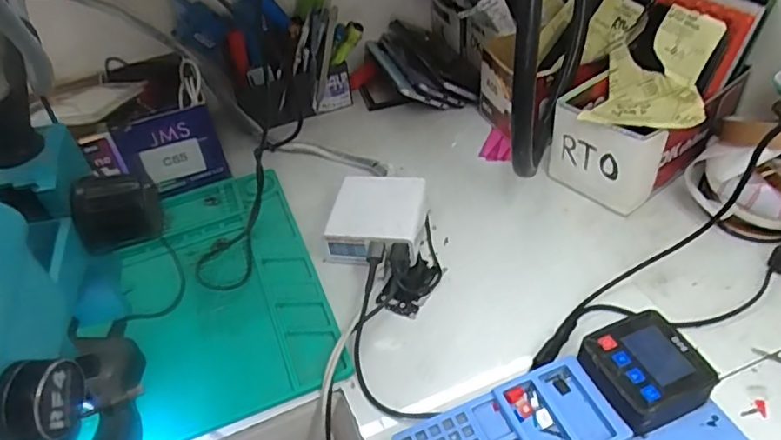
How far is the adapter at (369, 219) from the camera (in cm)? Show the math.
Opposite edges: (327, 219), (425, 219)
Physical span ~ 9.5 cm
Span in pixels = 425 - 327 = 98 px
Focal length ~ 570 px
Distance from the camera = focal length * physical span / span in pixels = 570 * 9.5 / 98 = 55.3 cm
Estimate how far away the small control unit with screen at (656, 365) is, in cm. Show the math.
Opposite edges: (610, 324), (684, 415)
Physical span ~ 8.4 cm
Span in pixels = sqrt((684 - 610)**2 + (415 - 324)**2) = 117 px
Distance from the camera = focal length * physical span / span in pixels = 570 * 8.4 / 117 = 40.9 cm
